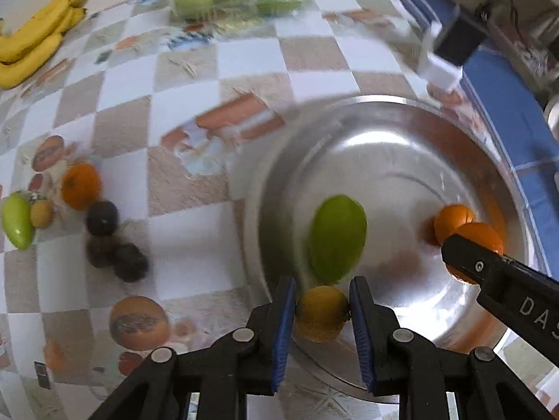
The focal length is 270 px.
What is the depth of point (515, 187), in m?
0.250
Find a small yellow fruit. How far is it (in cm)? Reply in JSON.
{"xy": [323, 308], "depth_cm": 11.3}
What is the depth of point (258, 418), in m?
0.144
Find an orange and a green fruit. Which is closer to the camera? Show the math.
Orange: pixel (453, 216), depth: about 18.8 cm
Green fruit: pixel (337, 230), depth: about 16.5 cm
Compare the depths: 16.5 < 18.8
Closer: green fruit
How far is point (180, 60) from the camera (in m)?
0.220
